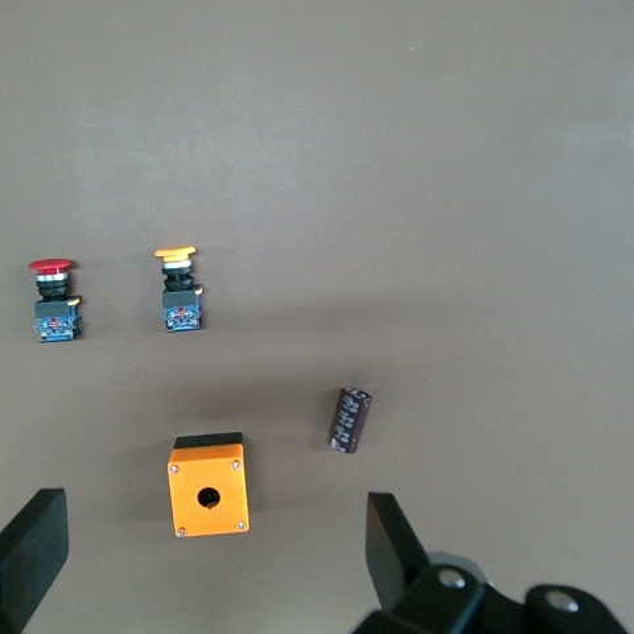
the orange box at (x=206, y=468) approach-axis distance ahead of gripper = 30.8cm
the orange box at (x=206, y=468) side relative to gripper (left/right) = Left
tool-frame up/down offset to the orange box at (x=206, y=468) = Down: 11.8cm
